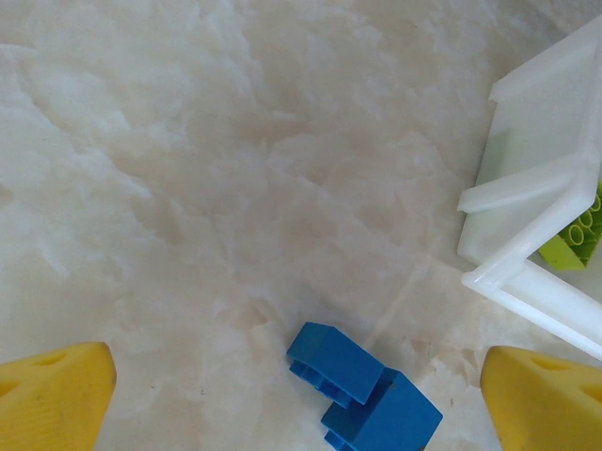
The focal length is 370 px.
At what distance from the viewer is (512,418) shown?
0.082 m

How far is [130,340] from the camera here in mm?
159

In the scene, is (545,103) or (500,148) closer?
(545,103)

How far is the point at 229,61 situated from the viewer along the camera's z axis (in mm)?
197

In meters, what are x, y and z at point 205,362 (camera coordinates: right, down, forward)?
(-0.041, 0.061, 0.168)

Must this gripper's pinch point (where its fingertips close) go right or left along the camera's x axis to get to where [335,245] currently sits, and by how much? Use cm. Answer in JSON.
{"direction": "right", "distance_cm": 2.1}

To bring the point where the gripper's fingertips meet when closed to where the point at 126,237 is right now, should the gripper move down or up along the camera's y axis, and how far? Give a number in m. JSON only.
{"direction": "up", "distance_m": 0.030}

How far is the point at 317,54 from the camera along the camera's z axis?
8.56 inches

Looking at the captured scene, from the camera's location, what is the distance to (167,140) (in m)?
0.179

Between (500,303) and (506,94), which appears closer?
(500,303)

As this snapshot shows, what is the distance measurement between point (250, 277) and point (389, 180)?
102 millimetres

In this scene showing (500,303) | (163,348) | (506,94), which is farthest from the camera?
(506,94)

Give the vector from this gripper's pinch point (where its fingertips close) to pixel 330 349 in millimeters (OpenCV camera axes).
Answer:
(14, 17, 63)

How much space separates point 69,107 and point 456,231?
0.221 m

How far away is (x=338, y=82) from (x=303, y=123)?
0.124 feet

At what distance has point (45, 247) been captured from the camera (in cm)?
15.4

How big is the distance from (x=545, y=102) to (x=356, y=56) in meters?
0.113

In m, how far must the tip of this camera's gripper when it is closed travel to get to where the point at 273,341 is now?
0.090

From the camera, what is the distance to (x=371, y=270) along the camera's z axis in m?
0.206

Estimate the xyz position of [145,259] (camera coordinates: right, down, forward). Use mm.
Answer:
(-67, 14, 167)

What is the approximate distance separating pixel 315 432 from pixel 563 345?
0.607 ft

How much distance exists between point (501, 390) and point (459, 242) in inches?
6.04

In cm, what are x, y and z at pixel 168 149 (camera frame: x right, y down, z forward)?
(-6.1, -3.8, 17.9)

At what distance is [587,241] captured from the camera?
236mm

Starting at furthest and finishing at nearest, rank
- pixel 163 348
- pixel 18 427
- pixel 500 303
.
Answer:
pixel 500 303 → pixel 163 348 → pixel 18 427

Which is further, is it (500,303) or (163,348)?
(500,303)

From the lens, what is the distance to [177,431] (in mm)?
159
